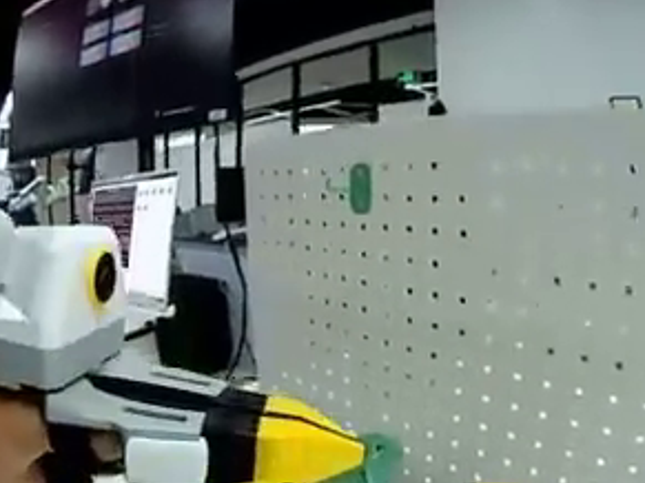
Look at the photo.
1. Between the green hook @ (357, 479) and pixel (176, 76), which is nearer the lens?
green hook @ (357, 479)
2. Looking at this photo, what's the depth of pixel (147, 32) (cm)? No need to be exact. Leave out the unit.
68
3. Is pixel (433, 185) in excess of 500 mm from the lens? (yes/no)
no
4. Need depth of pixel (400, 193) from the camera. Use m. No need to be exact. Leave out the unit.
0.38
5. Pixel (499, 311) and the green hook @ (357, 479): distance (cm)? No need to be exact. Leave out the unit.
19
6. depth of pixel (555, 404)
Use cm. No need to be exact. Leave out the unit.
29
